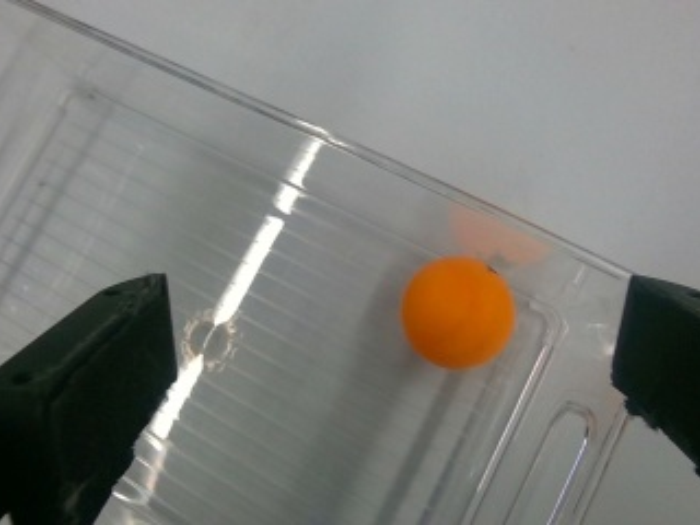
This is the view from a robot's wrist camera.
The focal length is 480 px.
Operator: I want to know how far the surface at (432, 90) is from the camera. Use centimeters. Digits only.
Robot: 22
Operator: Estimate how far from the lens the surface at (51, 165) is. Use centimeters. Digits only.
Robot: 23
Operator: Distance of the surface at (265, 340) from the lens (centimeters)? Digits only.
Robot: 21
